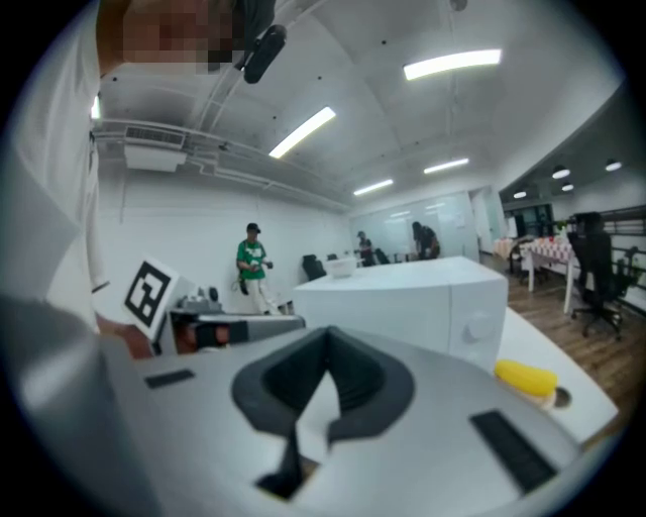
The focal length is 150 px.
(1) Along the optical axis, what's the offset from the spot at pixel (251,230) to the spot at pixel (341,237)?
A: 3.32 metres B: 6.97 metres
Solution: A: 3.32 metres
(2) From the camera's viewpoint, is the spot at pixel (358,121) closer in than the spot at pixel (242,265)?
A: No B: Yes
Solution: A: No
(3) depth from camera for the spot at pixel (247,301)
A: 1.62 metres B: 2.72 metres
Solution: B: 2.72 metres
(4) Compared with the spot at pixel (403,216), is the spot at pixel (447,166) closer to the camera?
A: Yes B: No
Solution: A: Yes
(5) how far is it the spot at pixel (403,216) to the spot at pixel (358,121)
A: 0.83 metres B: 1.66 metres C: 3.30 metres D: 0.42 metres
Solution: C: 3.30 metres
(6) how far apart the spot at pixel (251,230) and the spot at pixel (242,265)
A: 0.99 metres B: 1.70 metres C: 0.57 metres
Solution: C: 0.57 metres
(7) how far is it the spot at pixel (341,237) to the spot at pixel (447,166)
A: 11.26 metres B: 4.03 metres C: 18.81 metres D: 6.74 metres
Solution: B: 4.03 metres
